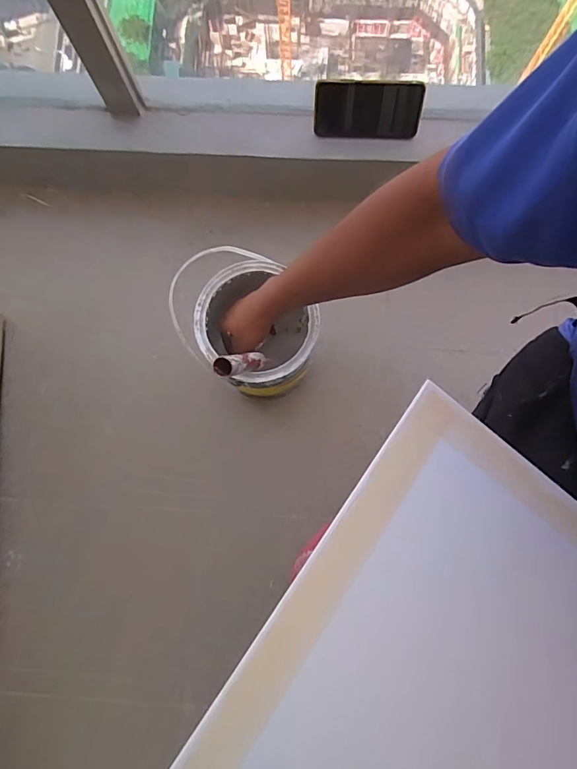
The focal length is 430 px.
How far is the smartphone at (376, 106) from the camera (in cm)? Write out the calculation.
Edge pixels: (313, 109), (422, 111)
Physical size parallel to the image plane ≈ 17.0 cm
Size in the image = √((422 - 313)² + (111 - 109)²) = 109 px
Distance from the camera = focal length · physical size / size in the image = 430 · 17.0 / 109 = 67.1 cm
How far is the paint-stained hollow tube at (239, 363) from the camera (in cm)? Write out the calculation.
Edge pixels: (212, 368), (265, 361)
Physical size parallel to the image plane ≈ 6.6 cm
Size in the image = √((265 - 212)² + (368 - 361)²) = 53 px
Distance from the camera = focal length · physical size / size in the image = 430 · 6.6 / 53 = 53.5 cm
